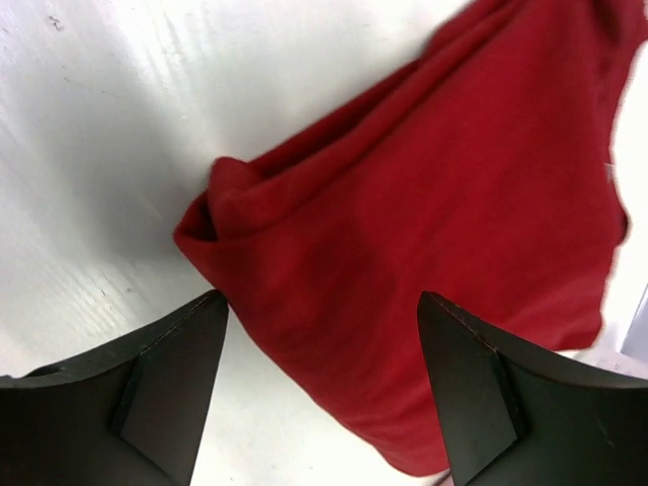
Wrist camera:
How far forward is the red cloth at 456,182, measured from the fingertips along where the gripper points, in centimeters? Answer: In the gripper's forward direction, the gap from the tips to the red cloth at 456,182 measures 5.4cm.
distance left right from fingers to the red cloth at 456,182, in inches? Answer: Laterally, the red cloth at 456,182 lies away from the gripper tips by 2.4in to the right.
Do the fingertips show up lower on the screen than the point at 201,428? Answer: No.
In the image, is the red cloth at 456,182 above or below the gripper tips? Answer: The red cloth at 456,182 appears above the gripper tips in the image.
